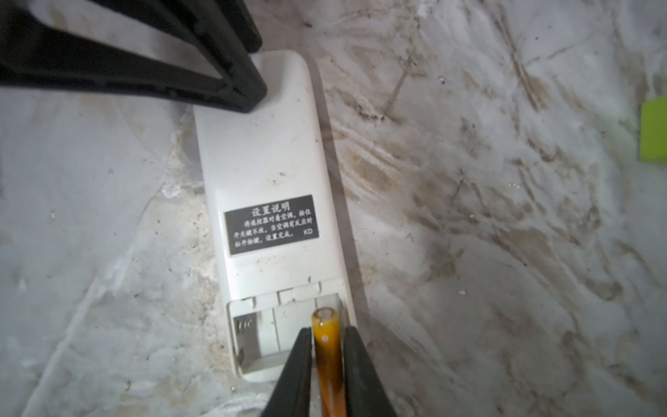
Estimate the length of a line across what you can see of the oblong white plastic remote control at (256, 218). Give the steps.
Real span ~ 5.1 cm
Endpoints: (211, 227), (333, 204)
Span in the image = sqrt((333 - 211)**2 + (227 - 204)**2) = 124 px
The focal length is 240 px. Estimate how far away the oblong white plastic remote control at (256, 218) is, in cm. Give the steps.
Distance = focal length * real span / span in the image = 240 * 5.1 / 124 = 9.9 cm
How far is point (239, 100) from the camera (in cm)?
9.2
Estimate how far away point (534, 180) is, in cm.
12.3
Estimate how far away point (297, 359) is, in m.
0.075
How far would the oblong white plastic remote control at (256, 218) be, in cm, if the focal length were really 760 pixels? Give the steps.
Distance = focal length * real span / span in the image = 760 * 5.1 / 124 = 31.3 cm
